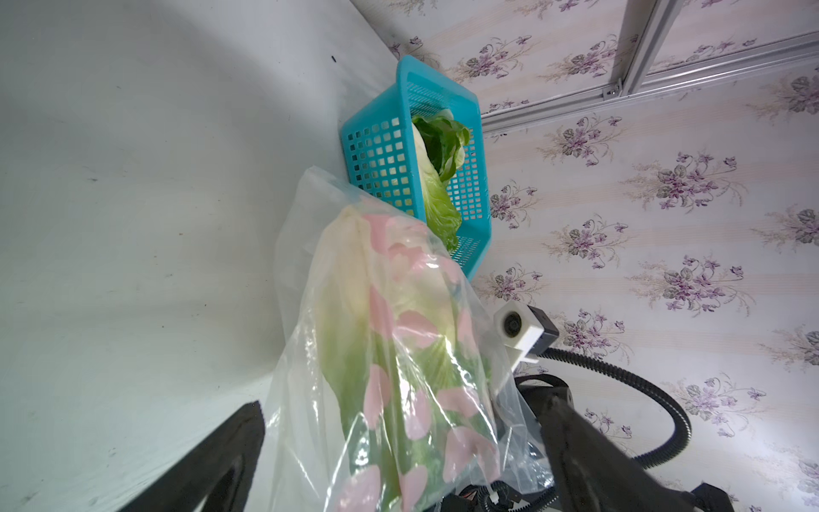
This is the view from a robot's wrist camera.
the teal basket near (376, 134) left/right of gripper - Left.
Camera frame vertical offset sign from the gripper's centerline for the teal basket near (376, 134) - Up.
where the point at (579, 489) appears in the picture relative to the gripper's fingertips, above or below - Below.
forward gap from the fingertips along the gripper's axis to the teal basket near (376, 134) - 25.6cm.
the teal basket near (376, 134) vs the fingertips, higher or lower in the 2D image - Higher.
